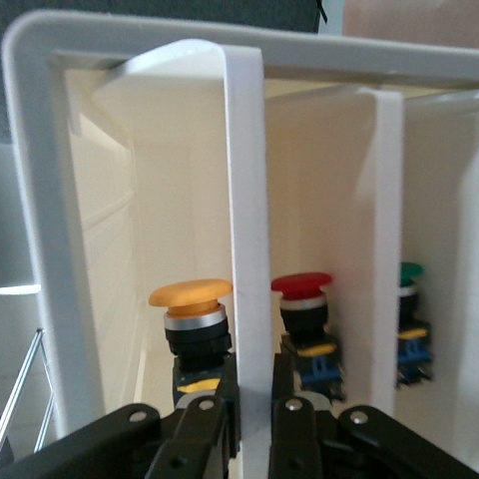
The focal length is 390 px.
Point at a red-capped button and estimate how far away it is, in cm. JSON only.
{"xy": [295, 286], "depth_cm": 22.7}
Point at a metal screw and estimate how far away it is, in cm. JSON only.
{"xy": [359, 418], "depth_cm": 11.0}
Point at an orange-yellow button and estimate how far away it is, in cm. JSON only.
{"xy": [189, 298], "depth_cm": 19.5}
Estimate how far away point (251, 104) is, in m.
0.113
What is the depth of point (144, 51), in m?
0.128
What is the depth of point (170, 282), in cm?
34.8
